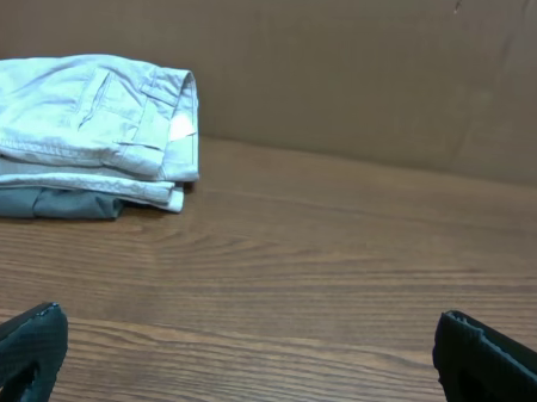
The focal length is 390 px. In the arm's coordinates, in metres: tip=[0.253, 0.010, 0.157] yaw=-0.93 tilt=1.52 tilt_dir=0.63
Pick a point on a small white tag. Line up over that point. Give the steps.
Small white tag: pixel (181, 127)
Where the gripper would land: below the picture
Error right in the picture ≈ -0.073 m
Error up in the picture ≈ 0.415 m
Picture right, in the arm's axes = (cos(yaw), sin(yaw)) = (cos(-0.93), sin(-0.93)) = (0.598, -0.802)
Picture up, in the arm's axes = (-sin(yaw), cos(yaw)) = (0.802, 0.598)
Move = error right × picture right + error up × picture up = -0.073 × (0.598, -0.802) + 0.415 × (0.802, 0.598) = (0.289, 0.307) m
Goal = tip + move = (0.253, 0.010) + (0.289, 0.307) = (0.542, 0.317) m
Distance to move = √(0.289² + 0.307²) = 0.422 m
Lined up already (within 0.02 m)? 0.422 ≥ 0.02, so no
